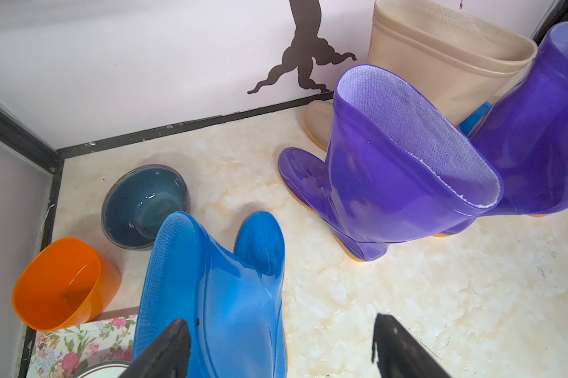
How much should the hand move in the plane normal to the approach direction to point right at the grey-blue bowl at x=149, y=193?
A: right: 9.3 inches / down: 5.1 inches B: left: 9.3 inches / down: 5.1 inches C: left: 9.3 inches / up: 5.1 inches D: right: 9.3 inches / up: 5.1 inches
B
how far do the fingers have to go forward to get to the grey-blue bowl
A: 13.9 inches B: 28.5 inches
A
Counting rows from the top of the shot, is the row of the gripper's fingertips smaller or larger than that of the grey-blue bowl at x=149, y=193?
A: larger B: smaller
A
